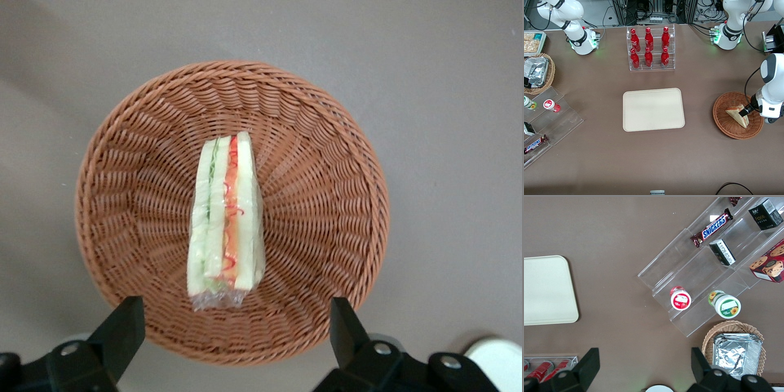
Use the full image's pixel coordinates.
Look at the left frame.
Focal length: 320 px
Question: Taking the sandwich located at (225, 220) as the reference, how far behind it is the basket located at (334, 204) in depth? Report lengths in cm.
Answer: 8.2

Question: I need the actual distance from the surface at (148, 54) to the basket located at (334, 204), not the on-screen one. Report lengths in cm.
Answer: 24.3

Question: What distance separates the surface at (148, 54) from the camera? Report lengths in cm.
Answer: 31.8

Question: If I'm looking through this camera, how far away is the surface at (161, 206)? Report lengths in cm.
Answer: 33.5

Question: Does the surface at (390, 285) lie beyond 22 cm of the camera? (Y/N)
Answer: Y

Question: Give me the range from the camera to the surface at (186, 134). Report lengths in cm.
Answer: 32.0

Question: what depth is the surface at (343, 98) at
Report lengths in cm.
Answer: 32.0

Question: Please verify whether the lens is less than 60 cm from the surface at (409, 322). (Y/N)
Answer: Y

